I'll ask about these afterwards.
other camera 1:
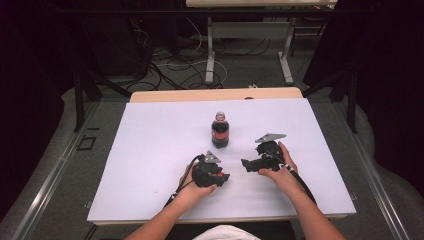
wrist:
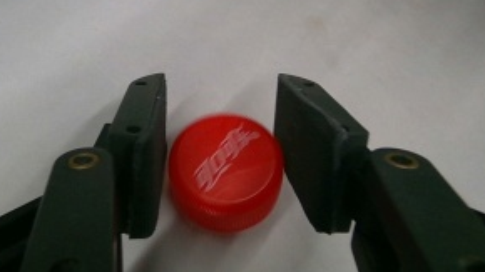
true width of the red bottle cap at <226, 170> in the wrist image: 2.8 cm
